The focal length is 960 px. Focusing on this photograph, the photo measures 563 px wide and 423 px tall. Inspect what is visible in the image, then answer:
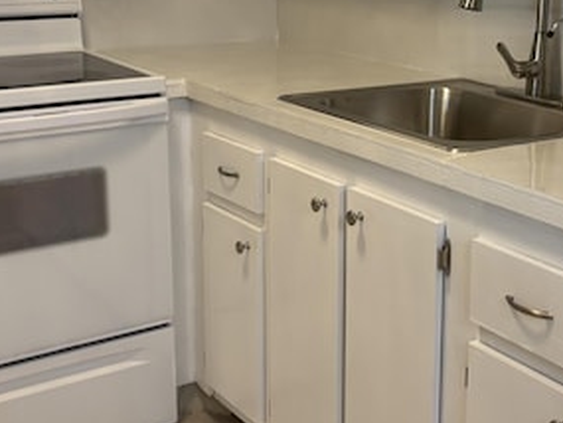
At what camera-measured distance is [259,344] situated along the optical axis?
2.21 meters

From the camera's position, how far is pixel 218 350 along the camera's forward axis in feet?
7.91

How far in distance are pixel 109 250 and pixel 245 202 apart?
355 millimetres

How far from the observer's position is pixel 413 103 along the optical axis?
2.25 meters

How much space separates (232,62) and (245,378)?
85 cm

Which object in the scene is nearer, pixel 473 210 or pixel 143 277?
pixel 473 210

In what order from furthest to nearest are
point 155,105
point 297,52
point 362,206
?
point 297,52, point 155,105, point 362,206

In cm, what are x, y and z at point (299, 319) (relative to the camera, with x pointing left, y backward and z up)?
(-4, -204, -22)

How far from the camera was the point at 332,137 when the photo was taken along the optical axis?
181 centimetres

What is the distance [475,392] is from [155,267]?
40.0 inches

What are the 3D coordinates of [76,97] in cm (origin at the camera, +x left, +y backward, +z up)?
(45, -216, 25)

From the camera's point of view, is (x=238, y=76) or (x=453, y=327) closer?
(x=453, y=327)

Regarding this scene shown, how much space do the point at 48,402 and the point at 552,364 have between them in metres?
1.30

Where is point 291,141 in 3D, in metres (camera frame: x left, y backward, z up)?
(-0.02, -1.98, 0.14)

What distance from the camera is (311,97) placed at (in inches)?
82.5

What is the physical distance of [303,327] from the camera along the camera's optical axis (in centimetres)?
203

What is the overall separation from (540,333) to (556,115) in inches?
27.5

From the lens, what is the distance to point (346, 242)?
1839 mm

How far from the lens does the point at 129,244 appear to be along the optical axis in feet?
7.60

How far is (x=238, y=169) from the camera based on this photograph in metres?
2.16

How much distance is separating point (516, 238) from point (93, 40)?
5.64 feet

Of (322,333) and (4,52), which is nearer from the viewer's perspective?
(322,333)

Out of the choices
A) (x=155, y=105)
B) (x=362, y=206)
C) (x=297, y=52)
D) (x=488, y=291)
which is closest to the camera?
(x=488, y=291)
